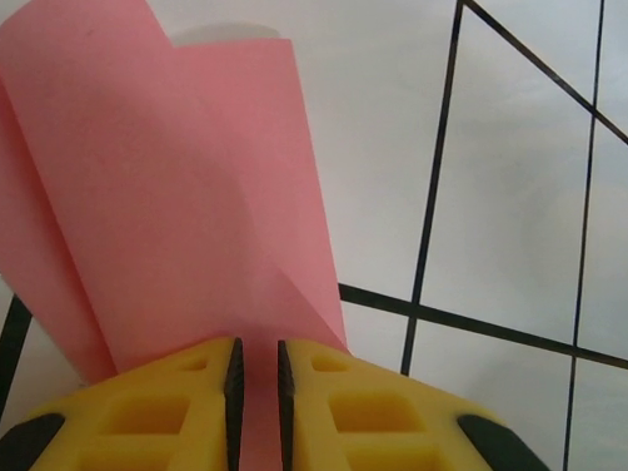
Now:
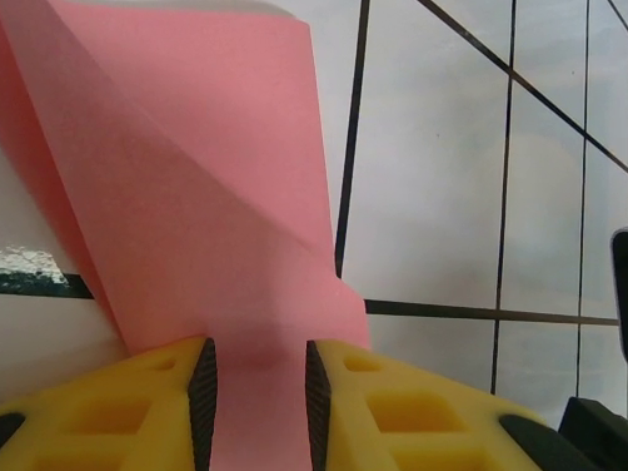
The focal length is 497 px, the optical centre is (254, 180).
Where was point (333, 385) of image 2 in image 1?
on the gripper
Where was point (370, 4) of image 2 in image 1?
[458, 44]
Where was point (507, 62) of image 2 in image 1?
[593, 107]
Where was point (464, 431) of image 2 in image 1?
on the gripper
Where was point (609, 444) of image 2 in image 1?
out of view
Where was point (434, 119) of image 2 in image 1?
[515, 158]
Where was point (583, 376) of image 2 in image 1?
out of view
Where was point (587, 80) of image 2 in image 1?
out of view
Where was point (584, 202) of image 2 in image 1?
out of view
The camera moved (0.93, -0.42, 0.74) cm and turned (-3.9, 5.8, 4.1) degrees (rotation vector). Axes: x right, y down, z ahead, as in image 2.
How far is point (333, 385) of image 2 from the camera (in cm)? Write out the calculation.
Same point in image 1: it moves with the camera, so can't triangulate
Estimated depth ≈ 7.1 cm
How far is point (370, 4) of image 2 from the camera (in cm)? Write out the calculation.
Same point in image 1: (458, 44)
Lens distortion: small
With the camera's turn undone = (458, 44) rotated by (3.9, -5.8, -4.1) degrees = (394, 0)
Shift in x = 394 - 370 = 24 px
Pixels from centre = 394 - 254 = 140 px
Depth = (focal length × move right - pixels from centre × move ahead) / shift = (497 × 0.93 - 140 × 0.74) / 24 = (462.21 - 103.6) / 24 = 358.61 / 24 = 14.9 cm
